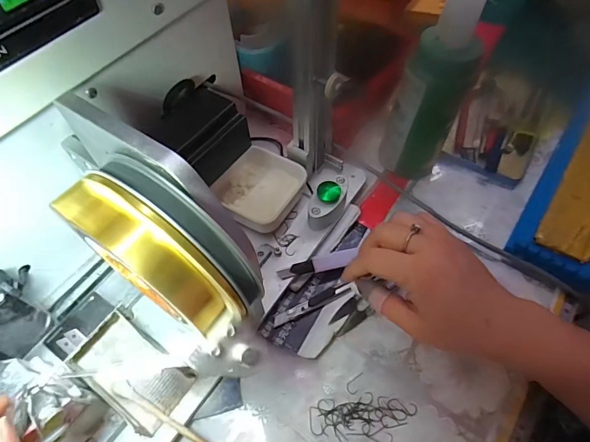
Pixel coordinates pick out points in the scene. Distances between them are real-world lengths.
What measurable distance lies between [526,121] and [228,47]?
0.352 m

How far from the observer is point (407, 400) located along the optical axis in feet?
1.009

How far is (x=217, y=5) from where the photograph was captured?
34.9cm

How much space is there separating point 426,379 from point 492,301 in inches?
3.87

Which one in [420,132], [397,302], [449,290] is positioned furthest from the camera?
[420,132]

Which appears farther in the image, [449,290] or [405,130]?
[405,130]

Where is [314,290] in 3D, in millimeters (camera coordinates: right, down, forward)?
(18, 66, 357)

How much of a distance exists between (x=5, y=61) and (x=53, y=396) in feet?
0.573

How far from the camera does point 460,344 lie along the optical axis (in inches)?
10.34

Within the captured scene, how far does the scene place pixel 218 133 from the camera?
1.083 feet

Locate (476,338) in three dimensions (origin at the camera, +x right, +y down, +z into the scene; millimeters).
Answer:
(125, 81, 260)

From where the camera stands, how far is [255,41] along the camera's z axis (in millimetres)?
415

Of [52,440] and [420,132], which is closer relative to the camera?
[52,440]

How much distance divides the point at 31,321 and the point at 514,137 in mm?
513

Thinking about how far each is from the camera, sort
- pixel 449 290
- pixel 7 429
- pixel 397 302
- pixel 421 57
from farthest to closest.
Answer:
pixel 421 57, pixel 397 302, pixel 449 290, pixel 7 429

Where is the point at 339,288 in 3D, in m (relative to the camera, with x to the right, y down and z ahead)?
(0.042, 0.063, 0.354)

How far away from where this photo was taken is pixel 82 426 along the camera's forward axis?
27.3cm

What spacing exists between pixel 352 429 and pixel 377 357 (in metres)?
0.060

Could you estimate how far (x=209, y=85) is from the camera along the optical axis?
1.264 ft

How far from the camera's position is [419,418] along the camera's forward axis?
301 mm

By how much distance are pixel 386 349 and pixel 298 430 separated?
0.099 meters

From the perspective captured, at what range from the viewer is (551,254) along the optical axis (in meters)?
0.343

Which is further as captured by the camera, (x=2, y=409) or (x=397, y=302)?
(x=397, y=302)
